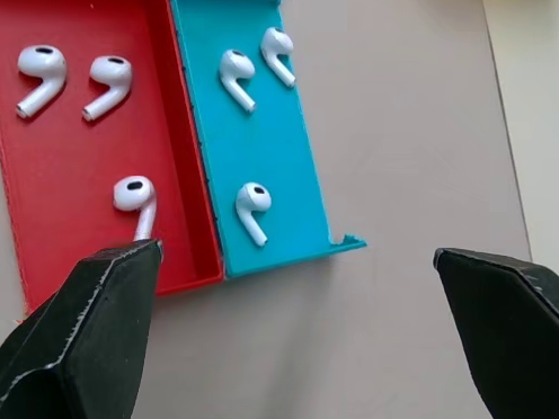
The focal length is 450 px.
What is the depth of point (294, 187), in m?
0.232
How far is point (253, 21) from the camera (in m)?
0.238
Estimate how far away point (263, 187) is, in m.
0.216
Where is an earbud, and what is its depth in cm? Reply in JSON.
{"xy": [41, 61], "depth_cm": 17.6}
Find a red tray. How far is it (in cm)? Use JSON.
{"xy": [86, 7], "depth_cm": 19.9}
